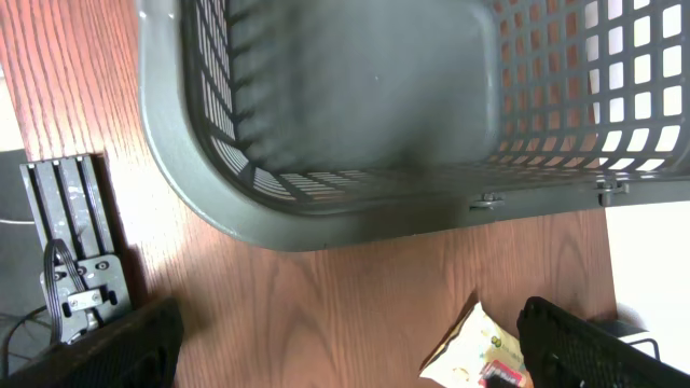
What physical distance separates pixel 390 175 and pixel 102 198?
31.0cm

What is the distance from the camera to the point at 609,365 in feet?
0.21

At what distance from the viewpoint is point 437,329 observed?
20.54 inches

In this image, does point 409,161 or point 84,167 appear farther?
point 409,161

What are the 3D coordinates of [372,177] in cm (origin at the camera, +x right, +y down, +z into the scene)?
(2.6, -1.8, 36.5)

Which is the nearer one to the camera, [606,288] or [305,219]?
[305,219]

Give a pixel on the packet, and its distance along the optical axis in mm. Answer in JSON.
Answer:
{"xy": [474, 350], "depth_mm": 506}

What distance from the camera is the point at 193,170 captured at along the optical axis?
0.16 meters

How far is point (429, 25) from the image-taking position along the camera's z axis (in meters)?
0.46

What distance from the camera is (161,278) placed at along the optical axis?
0.40m

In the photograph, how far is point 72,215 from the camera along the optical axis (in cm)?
35.9

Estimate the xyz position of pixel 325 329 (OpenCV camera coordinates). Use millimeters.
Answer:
(-30, 179, 466)

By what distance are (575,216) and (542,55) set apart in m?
0.31

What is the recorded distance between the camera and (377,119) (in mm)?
443

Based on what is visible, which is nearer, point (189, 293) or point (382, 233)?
point (382, 233)

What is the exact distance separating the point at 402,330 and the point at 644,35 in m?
0.44

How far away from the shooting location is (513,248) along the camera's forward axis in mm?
563

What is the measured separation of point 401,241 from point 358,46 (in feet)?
0.87
